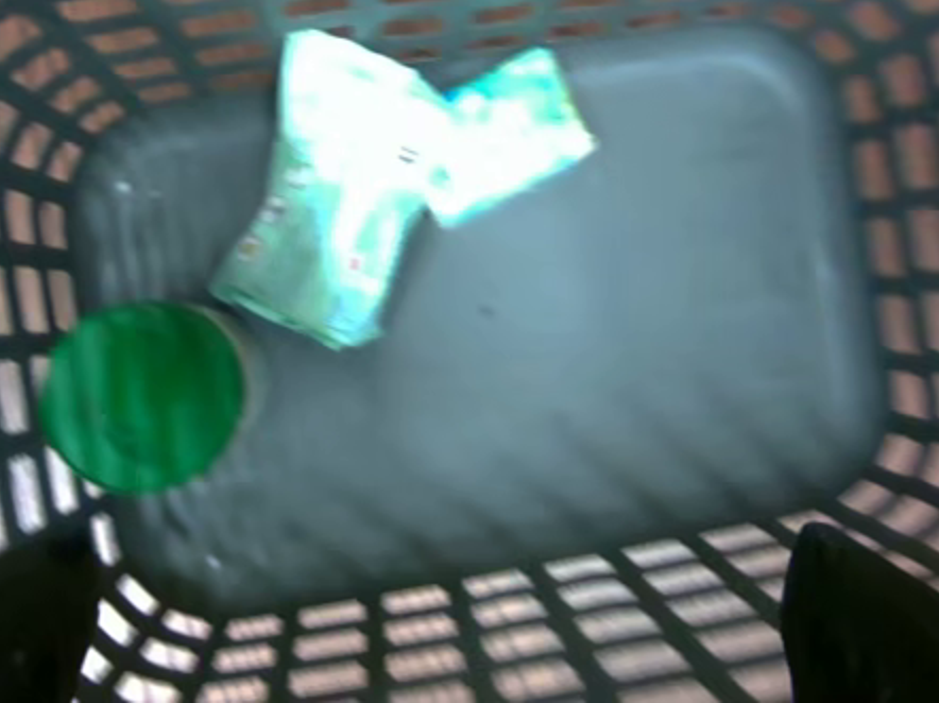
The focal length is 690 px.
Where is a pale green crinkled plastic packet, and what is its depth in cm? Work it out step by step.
Location: (368, 126)
Edges: (300, 329), (383, 59)
Apparent size = sqrt((383 - 300)**2 + (329 - 59)**2) = 282 px
Real size ~ 11.5 cm
Depth = focal length * real size / apparent size = 690 * 11.5 / 282 = 28.1 cm
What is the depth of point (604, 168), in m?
0.327
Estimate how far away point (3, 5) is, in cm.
21.0
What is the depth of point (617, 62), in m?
0.323
